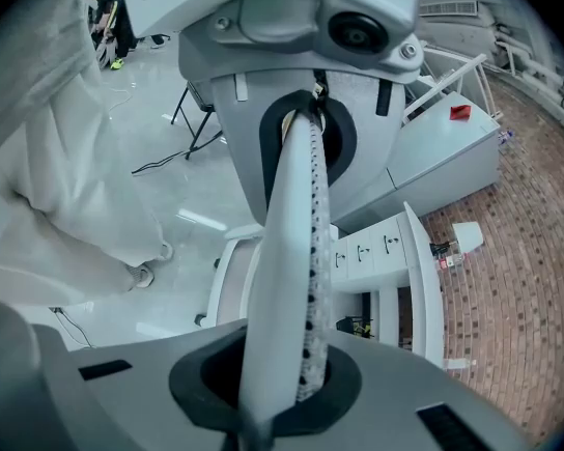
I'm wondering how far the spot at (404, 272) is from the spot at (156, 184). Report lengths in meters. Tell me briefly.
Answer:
1.523 m
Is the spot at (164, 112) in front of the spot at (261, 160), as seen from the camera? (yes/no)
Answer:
No
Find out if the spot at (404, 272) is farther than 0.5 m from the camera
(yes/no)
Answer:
Yes
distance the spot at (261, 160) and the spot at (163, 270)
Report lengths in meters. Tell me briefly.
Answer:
Roughly 0.854 m in a straight line.
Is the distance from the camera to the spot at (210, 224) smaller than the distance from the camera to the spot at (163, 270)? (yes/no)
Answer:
No
